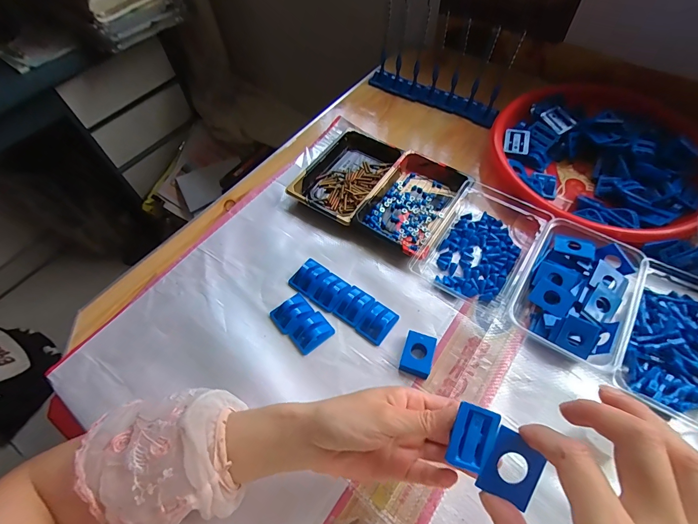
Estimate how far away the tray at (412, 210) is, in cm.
48.4
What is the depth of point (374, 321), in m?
0.397
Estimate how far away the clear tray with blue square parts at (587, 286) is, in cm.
40.0
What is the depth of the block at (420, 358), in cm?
38.5
